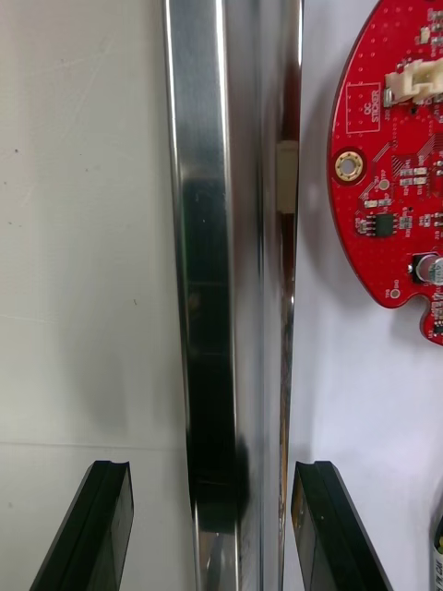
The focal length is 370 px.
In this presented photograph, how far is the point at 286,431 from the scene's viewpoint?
10.8cm

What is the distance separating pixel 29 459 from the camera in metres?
0.125

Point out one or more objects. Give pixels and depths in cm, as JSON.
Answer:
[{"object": "metal tray", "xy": [208, 278], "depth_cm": 7.2}]

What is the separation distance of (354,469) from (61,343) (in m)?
0.099

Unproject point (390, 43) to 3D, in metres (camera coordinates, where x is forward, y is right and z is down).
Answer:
(0.074, 0.036, -0.051)

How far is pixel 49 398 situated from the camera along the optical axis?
4.67 inches

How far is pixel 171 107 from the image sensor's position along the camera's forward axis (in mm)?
66

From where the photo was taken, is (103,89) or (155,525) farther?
(155,525)

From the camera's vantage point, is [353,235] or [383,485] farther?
[383,485]

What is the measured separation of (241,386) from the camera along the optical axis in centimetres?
7.8

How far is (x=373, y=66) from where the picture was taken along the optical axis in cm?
7.5

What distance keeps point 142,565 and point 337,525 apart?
3.36 inches

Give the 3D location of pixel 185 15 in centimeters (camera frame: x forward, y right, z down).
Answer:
(6.3, -0.5, -4.9)

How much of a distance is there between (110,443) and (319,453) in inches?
2.66

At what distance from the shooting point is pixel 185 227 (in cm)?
7.0

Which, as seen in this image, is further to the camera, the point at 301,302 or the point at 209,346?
the point at 301,302

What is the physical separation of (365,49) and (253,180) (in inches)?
1.34

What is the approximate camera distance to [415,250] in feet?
0.275
